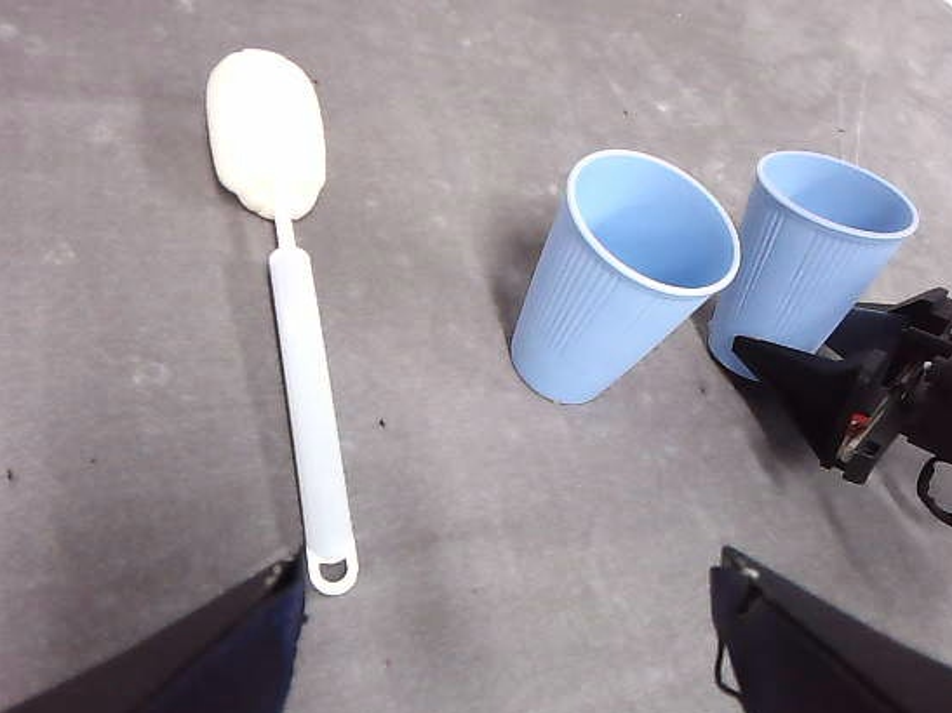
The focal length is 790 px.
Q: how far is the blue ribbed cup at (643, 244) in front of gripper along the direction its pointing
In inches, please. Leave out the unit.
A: 11.2
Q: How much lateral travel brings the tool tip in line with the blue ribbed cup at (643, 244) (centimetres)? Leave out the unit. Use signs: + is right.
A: 6.5
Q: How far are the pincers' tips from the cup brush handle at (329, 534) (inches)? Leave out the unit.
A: 7.7
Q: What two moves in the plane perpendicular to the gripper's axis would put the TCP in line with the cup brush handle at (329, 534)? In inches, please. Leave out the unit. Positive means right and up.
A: (-2.8, -3.2)
